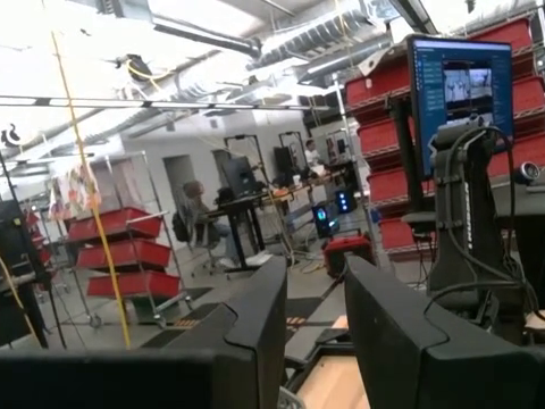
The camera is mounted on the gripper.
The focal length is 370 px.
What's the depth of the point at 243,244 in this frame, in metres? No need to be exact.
It's about 4.49m away.
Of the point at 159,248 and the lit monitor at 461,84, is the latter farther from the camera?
No
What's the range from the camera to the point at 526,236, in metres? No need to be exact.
About 0.95m.
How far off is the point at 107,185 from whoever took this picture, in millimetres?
3529mm from the camera.
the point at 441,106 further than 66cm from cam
Yes
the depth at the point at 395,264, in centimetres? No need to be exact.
It's about 275cm away.
